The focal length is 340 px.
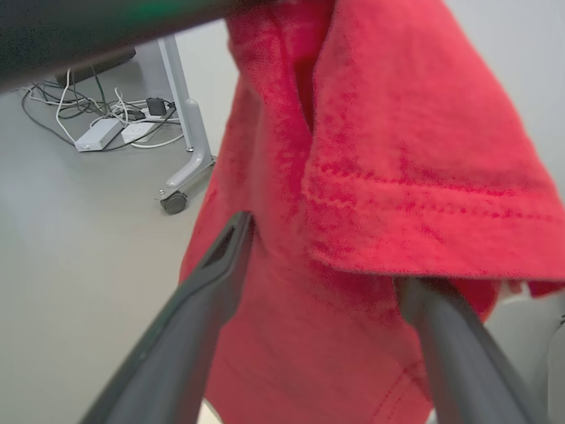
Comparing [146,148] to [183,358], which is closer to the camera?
[183,358]

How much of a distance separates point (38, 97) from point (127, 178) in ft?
3.108

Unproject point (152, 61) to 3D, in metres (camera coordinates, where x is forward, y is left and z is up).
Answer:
(1.940, 0.729, 0.844)

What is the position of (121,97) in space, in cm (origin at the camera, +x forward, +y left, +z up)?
(153.2, 70.4, 50.3)

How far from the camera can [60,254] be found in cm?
84.8

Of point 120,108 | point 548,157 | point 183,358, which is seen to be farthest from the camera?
point 120,108

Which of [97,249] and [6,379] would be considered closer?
[6,379]

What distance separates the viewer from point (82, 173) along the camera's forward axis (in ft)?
3.615

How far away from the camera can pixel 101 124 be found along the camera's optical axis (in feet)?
4.273

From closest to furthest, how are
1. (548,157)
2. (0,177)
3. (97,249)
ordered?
(548,157) < (97,249) < (0,177)

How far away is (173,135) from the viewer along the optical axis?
124.9cm

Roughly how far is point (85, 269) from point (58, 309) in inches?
4.07

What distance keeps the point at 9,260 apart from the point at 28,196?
26.3 cm

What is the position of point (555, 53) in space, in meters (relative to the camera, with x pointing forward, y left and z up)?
(0.451, -0.412, 0.241)

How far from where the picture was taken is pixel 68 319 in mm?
706

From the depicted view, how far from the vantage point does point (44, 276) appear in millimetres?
800

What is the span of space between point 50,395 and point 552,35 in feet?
3.233

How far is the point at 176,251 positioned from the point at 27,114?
1.157 m

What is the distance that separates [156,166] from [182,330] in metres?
1.117

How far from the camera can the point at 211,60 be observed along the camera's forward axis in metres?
0.785

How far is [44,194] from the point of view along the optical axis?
103.5 centimetres

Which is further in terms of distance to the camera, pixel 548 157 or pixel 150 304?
pixel 150 304

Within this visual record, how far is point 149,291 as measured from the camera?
29.22 inches
